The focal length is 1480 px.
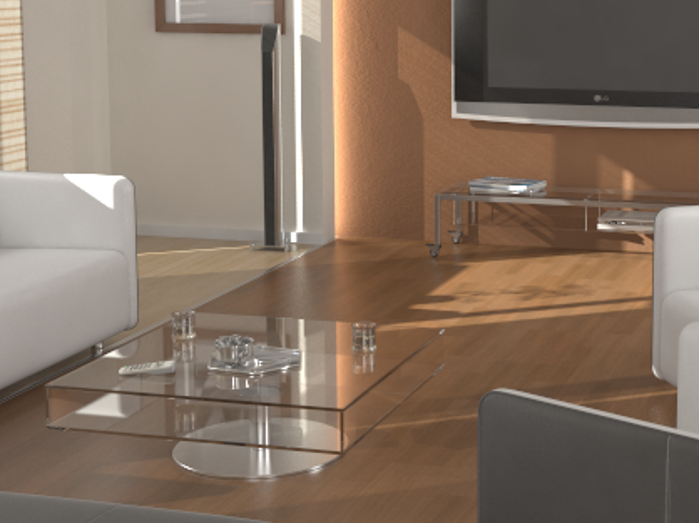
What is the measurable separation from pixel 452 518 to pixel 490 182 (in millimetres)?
3577

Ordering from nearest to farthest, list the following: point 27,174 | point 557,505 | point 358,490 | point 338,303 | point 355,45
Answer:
point 557,505 < point 358,490 < point 27,174 < point 338,303 < point 355,45

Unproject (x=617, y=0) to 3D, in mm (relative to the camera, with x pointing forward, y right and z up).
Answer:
(7284, 1338, 1306)

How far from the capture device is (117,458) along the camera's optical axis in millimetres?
4679

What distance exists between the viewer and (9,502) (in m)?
3.35

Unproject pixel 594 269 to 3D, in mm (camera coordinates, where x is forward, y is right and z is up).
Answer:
(7172, 1189, -45)

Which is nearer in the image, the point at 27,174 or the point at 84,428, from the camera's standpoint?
the point at 84,428

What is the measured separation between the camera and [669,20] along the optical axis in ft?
23.6

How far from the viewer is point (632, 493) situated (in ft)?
8.98

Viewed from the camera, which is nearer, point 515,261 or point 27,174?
point 27,174

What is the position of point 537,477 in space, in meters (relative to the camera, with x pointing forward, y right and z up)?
(2.90, 0.37, -0.42)

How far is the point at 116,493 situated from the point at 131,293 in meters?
1.68

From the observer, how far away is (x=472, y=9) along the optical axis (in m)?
7.56

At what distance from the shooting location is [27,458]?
4.71 metres

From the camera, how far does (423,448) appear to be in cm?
466

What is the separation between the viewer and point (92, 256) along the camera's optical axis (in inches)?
228

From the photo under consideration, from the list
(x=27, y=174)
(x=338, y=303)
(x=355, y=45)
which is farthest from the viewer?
(x=355, y=45)

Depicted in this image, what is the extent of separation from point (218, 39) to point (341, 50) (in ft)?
2.13

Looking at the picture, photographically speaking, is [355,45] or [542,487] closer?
[542,487]

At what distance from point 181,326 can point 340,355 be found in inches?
21.9

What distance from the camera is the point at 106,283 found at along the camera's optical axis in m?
5.76

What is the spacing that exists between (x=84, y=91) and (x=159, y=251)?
0.96m

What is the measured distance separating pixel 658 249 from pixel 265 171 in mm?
3130
